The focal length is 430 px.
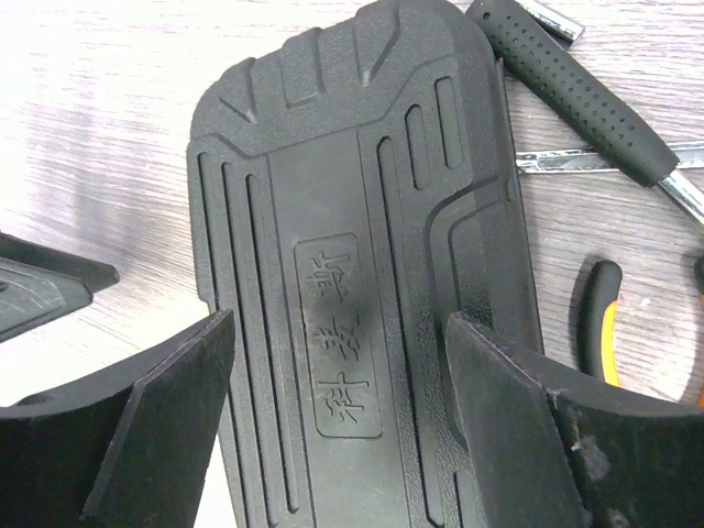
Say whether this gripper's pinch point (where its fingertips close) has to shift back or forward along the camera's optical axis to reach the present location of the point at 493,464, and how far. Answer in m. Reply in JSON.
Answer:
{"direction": "back", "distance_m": 0.044}

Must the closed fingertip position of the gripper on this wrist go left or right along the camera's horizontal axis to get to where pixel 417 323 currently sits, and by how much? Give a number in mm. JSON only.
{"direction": "right", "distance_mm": 27}

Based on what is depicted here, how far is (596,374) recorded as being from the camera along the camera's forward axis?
171mm

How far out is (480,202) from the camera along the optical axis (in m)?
0.143

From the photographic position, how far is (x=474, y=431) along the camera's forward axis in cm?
11.9

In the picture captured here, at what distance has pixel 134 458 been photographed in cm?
8.0

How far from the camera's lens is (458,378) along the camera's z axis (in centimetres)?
13.7

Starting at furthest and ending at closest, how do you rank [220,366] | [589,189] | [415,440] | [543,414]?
[589,189], [415,440], [220,366], [543,414]

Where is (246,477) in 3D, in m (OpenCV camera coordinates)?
(-0.044, 0.093, 0.190)

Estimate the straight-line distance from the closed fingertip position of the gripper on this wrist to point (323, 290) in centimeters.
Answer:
2.2

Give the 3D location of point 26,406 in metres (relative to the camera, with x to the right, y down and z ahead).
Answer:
(-0.050, 0.021, 0.067)

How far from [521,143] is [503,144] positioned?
0.061 m

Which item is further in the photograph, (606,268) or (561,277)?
(561,277)

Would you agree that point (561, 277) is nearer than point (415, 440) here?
No

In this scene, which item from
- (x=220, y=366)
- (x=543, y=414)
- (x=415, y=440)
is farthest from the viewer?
(x=415, y=440)

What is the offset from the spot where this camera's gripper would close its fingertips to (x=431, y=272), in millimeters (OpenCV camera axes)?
(32, -17, 0)

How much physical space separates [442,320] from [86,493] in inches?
4.41

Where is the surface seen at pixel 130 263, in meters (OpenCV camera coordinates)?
(-0.157, -0.004, 0.314)

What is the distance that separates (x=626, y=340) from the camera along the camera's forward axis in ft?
0.597

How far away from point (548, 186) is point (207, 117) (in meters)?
0.154

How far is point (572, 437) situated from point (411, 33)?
0.135m

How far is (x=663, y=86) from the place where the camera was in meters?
0.172

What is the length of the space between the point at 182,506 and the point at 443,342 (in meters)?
0.093

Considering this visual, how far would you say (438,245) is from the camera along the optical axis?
14.8cm

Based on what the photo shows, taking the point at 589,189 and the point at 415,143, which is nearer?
the point at 415,143

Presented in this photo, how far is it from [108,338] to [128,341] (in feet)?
0.075

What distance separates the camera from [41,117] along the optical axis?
1.154ft
